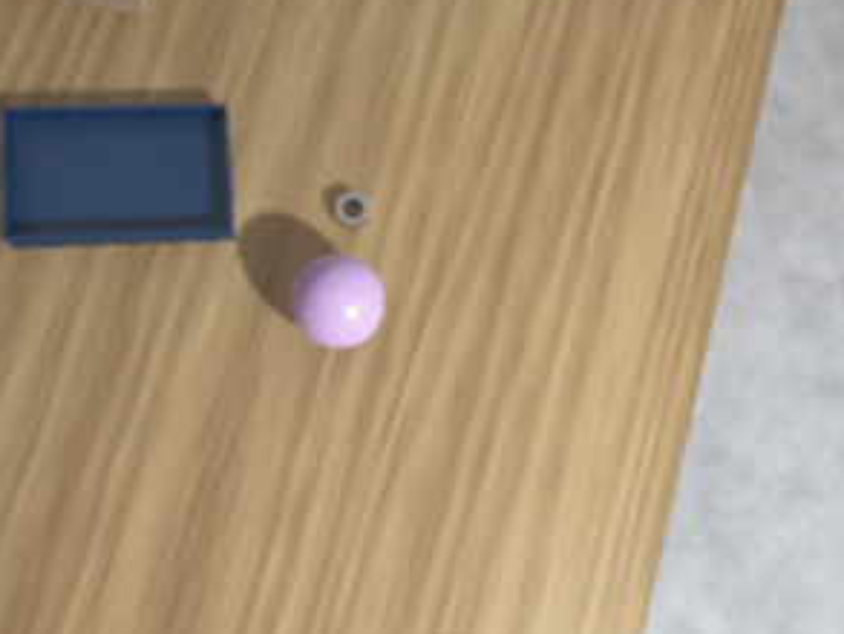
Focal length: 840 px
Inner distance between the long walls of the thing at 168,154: 5.0 centimetres
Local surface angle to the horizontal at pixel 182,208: 0 deg
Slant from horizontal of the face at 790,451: 0 deg
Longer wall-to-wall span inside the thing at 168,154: 8.1 centimetres
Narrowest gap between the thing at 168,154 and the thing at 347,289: 3.2 centimetres
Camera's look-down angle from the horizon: 74 deg
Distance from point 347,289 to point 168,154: 10.0 centimetres
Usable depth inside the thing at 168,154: 0.9 centimetres
